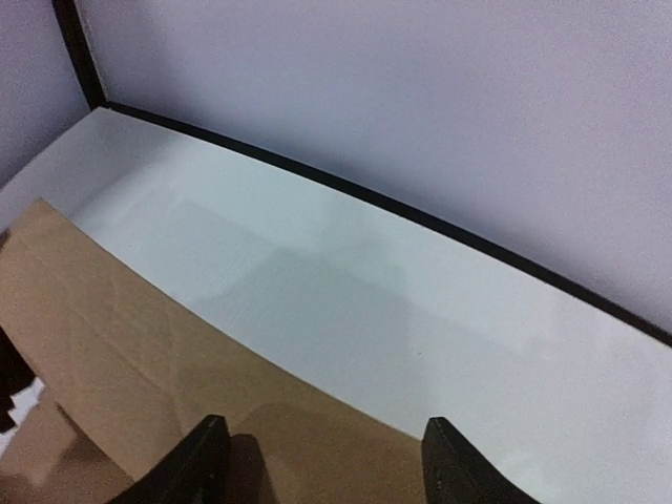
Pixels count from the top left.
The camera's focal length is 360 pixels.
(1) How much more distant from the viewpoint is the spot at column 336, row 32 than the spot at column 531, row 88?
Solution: The camera's distance to the spot at column 336, row 32 is greater than its distance to the spot at column 531, row 88 by 50 millimeters.
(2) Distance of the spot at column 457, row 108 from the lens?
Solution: In camera coordinates, the spot at column 457, row 108 has a depth of 307 millimeters.
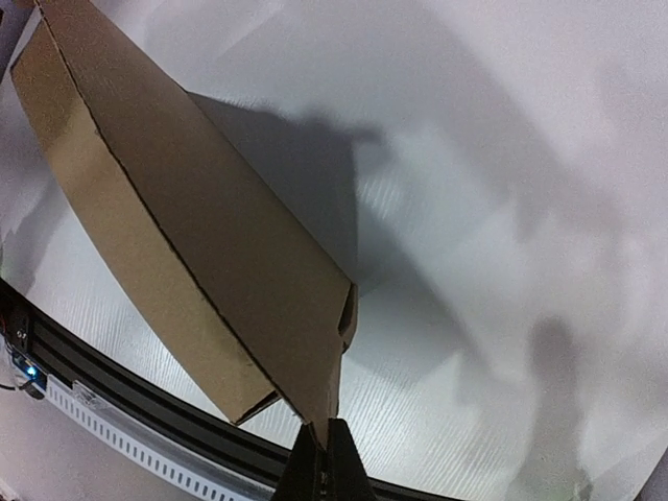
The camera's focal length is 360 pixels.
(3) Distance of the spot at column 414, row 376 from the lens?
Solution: In camera coordinates, the spot at column 414, row 376 has a depth of 300 millimeters.
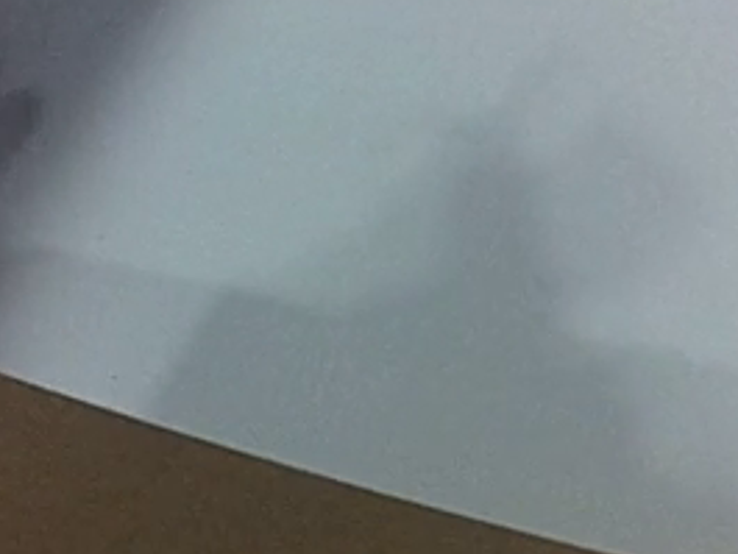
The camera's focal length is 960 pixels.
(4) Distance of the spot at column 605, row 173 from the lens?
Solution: In camera coordinates, the spot at column 605, row 173 has a depth of 413 millimeters.
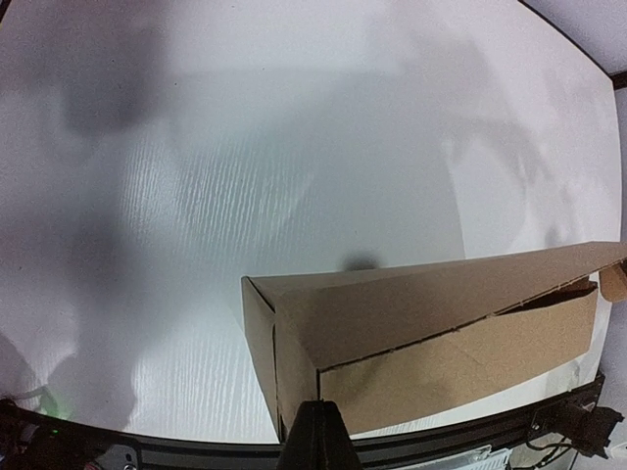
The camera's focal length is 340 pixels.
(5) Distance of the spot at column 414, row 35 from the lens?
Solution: In camera coordinates, the spot at column 414, row 35 has a depth of 348 millimeters.
